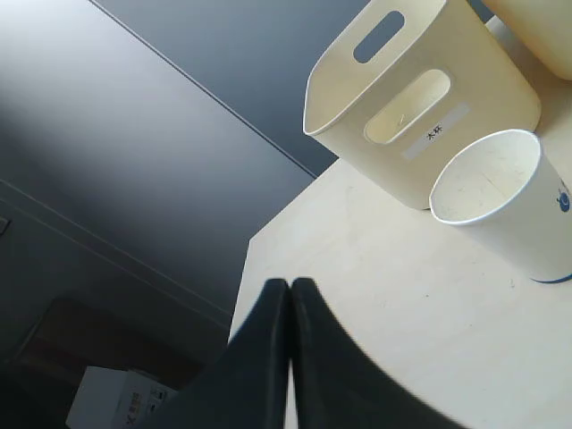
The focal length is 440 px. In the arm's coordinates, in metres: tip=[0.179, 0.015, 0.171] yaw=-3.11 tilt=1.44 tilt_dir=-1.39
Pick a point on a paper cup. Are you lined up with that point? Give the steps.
Paper cup: pixel (499, 191)
Spot straight below the gripper: below the image
Error right in the image ~ 0.046 m
Error up in the image ~ 0.202 m
Image right, in the arm's axes = (cos(yaw), sin(yaw)) = (cos(-3.11), sin(-3.11)) = (-1.000, -0.032)
Image up, in the arm's axes = (-sin(yaw), cos(yaw)) = (0.032, -1.000)
Move = error right * image right + error up * image up = 0.046 * (-1.000, -0.032) + 0.202 * (0.032, -1.000) = (-0.040, -0.203) m
New position = tip + move = (0.179, 0.015) + (-0.040, -0.203) = (0.139, -0.188) m
Distance to move = sqrt((-0.040)**2 + (-0.203)**2) = 0.207 m
Lined up (within 0.02 m)? 0.207 >= 0.02, so no
